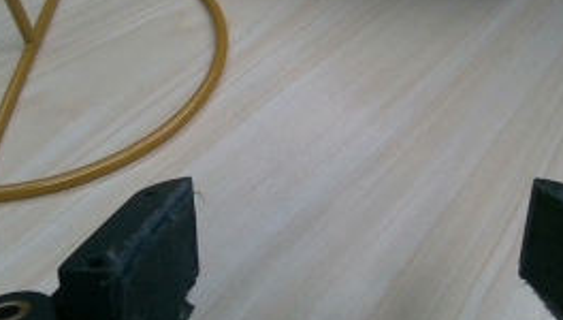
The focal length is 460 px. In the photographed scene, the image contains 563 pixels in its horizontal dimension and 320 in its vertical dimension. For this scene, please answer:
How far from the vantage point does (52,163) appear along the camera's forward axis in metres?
0.171

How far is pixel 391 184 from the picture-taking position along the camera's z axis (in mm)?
171

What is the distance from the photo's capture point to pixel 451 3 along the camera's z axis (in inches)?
9.66

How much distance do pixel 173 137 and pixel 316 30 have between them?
0.091 meters

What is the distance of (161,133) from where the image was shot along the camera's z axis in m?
0.179

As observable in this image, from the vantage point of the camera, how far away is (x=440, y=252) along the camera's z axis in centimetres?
15.4

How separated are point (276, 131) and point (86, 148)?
0.070m

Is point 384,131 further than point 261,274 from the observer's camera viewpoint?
Yes

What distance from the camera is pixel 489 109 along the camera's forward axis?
19.7 cm

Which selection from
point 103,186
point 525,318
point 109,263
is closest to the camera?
point 109,263

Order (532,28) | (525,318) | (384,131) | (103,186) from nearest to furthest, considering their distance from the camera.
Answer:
(525,318) < (103,186) < (384,131) < (532,28)

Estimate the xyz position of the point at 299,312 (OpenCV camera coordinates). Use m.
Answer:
(0.006, 0.047, 0.140)

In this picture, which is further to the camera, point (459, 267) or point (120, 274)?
point (459, 267)

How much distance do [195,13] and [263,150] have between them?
0.089 meters

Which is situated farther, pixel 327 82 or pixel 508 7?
pixel 508 7

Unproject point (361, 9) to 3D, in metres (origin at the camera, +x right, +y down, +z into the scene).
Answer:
(0.042, -0.077, 0.238)

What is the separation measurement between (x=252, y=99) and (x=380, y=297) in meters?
0.096

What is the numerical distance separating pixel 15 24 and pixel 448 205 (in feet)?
0.659

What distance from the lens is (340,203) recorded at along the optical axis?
165mm

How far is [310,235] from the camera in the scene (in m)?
0.157

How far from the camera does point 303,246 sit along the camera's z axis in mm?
154

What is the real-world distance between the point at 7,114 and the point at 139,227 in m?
0.137

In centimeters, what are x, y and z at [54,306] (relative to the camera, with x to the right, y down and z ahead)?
(-3.2, 2.1, 6.7)
